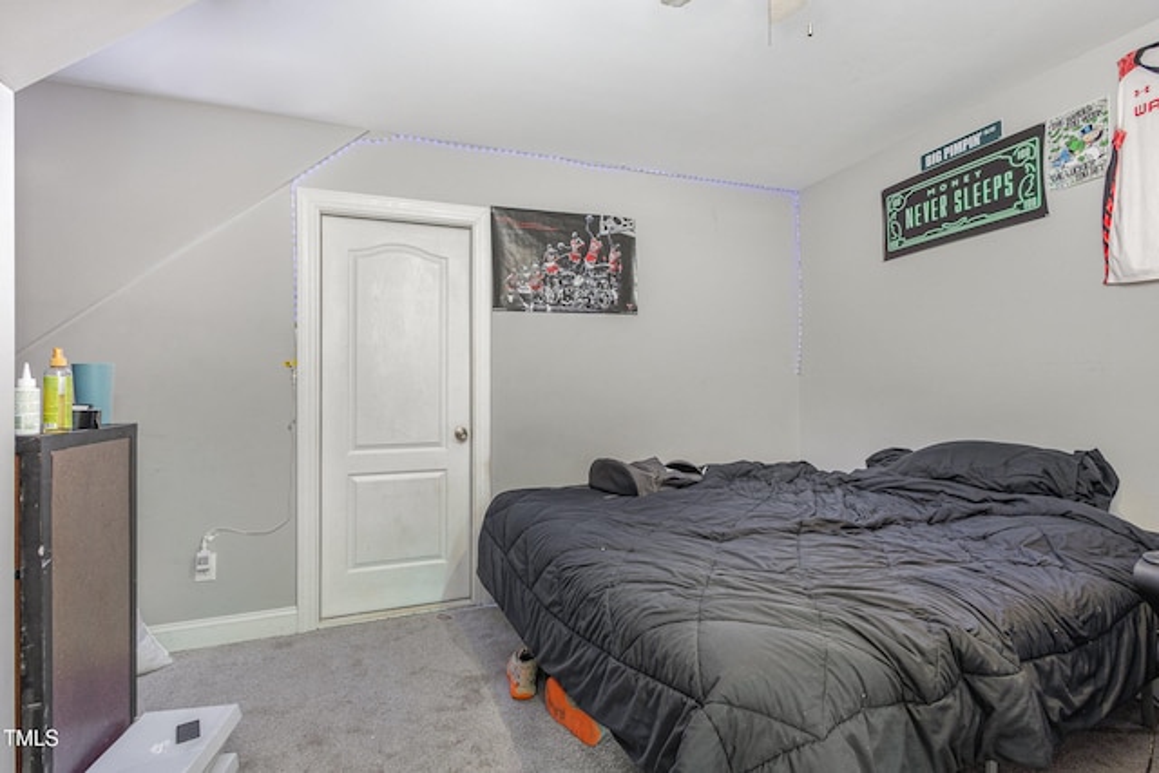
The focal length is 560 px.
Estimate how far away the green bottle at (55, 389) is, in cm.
133.1
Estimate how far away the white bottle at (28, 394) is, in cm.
125.6
